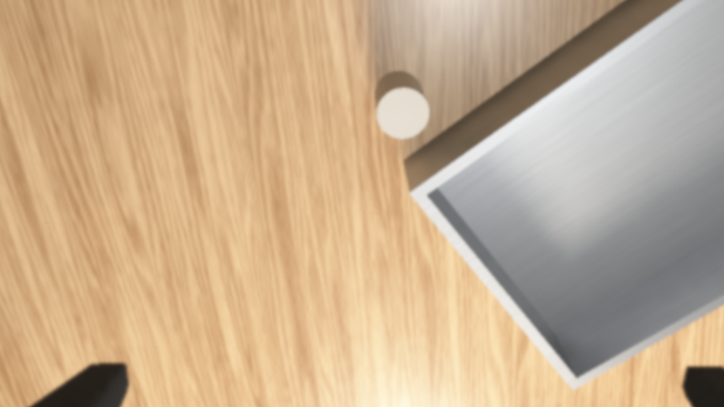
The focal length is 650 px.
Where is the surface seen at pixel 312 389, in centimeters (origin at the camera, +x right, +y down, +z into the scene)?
(-3.7, 13.8, 48.6)

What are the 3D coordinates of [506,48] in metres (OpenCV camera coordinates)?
(0.084, -0.090, 0.382)

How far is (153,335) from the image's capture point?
464 millimetres

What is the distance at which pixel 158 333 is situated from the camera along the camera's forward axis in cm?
46.3

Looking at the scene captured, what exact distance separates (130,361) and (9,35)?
9.30 inches

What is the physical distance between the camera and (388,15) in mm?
373

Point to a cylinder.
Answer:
[400, 105]

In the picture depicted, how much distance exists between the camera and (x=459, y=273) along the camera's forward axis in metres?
0.446

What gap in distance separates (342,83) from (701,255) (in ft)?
0.850

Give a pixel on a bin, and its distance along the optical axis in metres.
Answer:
(678, 139), 0.404 metres

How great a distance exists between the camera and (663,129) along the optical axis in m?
0.401

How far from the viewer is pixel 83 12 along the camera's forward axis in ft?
1.213

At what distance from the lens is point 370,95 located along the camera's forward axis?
392 mm

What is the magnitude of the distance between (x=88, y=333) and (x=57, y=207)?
0.099m

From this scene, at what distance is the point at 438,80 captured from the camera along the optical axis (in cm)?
38.9
